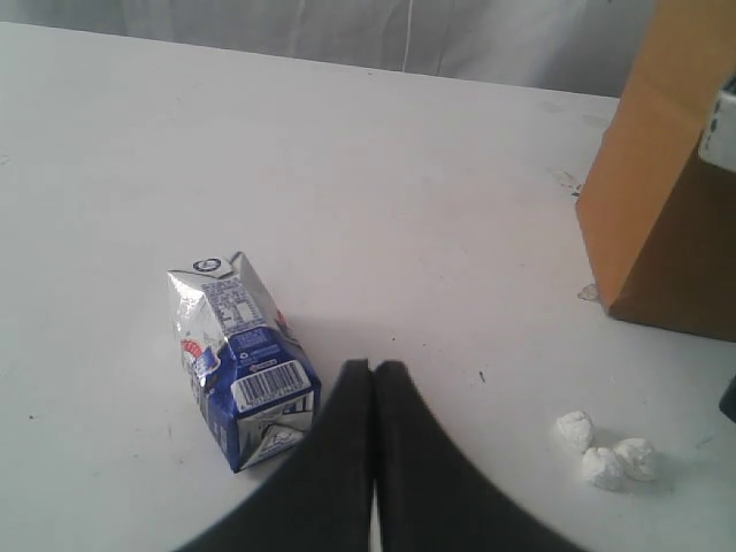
Is the spot at x=60, y=488 located more distant from the camera compared to the spot at x=412, y=220? Yes or no? -> No.
Checking: how far is the spot at x=116, y=136 from my camera right now? Round it. Tell me briefly. -> That's 49 centimetres.
Guess how far the spot at x=30, y=375 is from the lens. Round it. Tell me briefly. -> The camera is 29 centimetres from the spot at x=30, y=375.
Which of the spot at x=174, y=217 or the spot at x=217, y=110 is the shorter distance from the camera? Tell me briefly. -> Looks like the spot at x=174, y=217.
Roughly how far is the spot at x=174, y=217 from the spot at x=412, y=220 in the actual scene? Round it. Tell me briefly. -> Somewhere around 18 centimetres.
For this image, determine the depth of the spot at x=436, y=357. Round it. Tell me briefly. -> Its depth is about 33 centimetres.
Determine the distance from the spot at x=217, y=110 to the spot at x=60, y=488. Round it. Tell me briefly. -> Looks like 40 centimetres.
